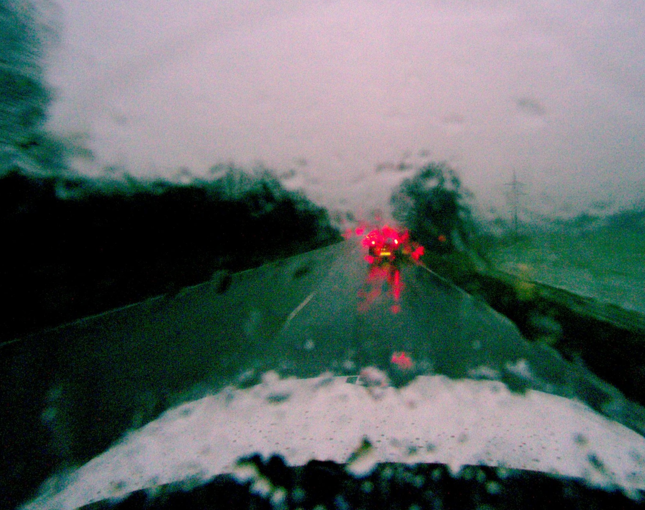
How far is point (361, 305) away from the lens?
8.08m

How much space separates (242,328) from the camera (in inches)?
261

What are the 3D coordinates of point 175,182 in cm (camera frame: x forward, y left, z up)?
(2429, 869, 437)

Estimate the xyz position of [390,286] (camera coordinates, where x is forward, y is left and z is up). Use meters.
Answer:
(18.45, -3.41, -1.49)

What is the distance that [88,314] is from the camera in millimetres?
8114

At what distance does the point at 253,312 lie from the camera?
26.2ft

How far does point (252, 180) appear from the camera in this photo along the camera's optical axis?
112ft

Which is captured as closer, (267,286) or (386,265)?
(267,286)

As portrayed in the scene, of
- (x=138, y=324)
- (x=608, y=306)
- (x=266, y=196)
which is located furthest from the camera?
(x=266, y=196)

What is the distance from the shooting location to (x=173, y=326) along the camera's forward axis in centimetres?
692

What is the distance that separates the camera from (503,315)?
22.1 feet

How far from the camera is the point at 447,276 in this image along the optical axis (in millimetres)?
13249

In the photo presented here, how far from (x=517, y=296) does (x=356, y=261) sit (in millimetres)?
10827

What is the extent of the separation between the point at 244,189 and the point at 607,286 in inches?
1166

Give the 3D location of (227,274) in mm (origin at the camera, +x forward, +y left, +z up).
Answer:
(15176, 3473, -687)

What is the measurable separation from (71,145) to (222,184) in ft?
61.5

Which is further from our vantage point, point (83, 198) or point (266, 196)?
point (266, 196)

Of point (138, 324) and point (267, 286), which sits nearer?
point (138, 324)

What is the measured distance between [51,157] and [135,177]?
587 centimetres

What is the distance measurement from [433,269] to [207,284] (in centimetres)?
850

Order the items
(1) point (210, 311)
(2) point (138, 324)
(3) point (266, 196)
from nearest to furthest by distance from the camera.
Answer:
(2) point (138, 324)
(1) point (210, 311)
(3) point (266, 196)

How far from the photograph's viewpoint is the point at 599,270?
34.7 metres

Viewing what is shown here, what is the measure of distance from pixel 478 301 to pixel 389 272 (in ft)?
33.7
